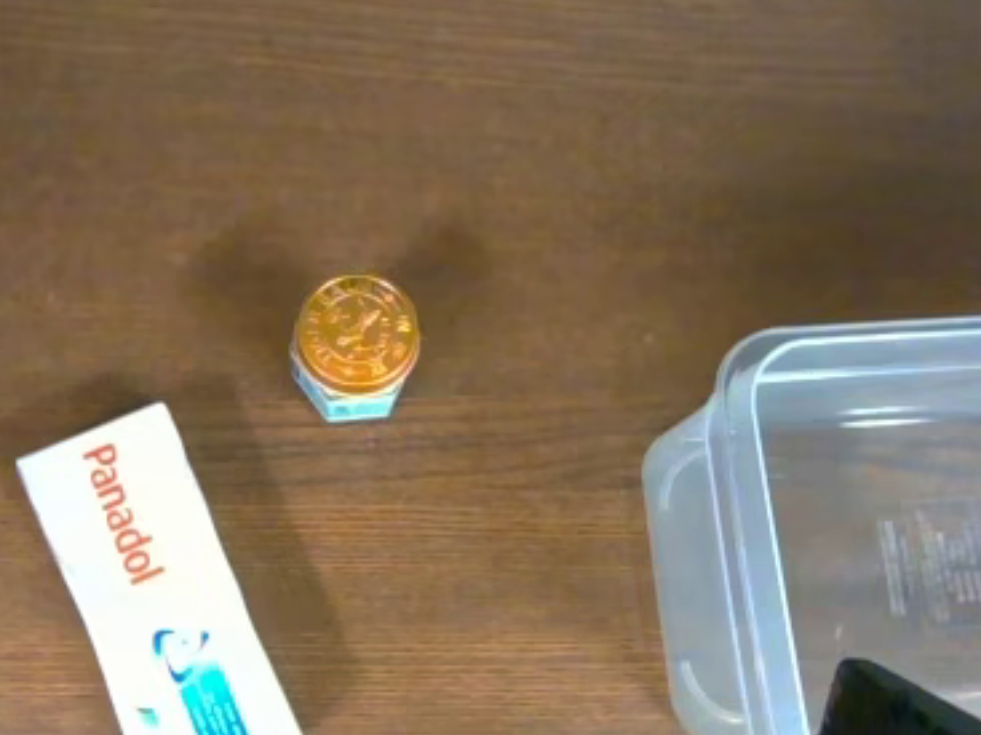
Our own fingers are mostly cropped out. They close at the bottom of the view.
How far should the end effector advance along its axis to be level with the box at (113, 487)? Answer in centimeters. Just the number. -> 16.6
Does aligning the hand with the small gold-lidded jar involve moving right? (yes/no) -> No.
What is the forward (approach-axis) distance from the jaw tips to the small gold-lidded jar? Answer in centimeters. Just the number. -> 18.7
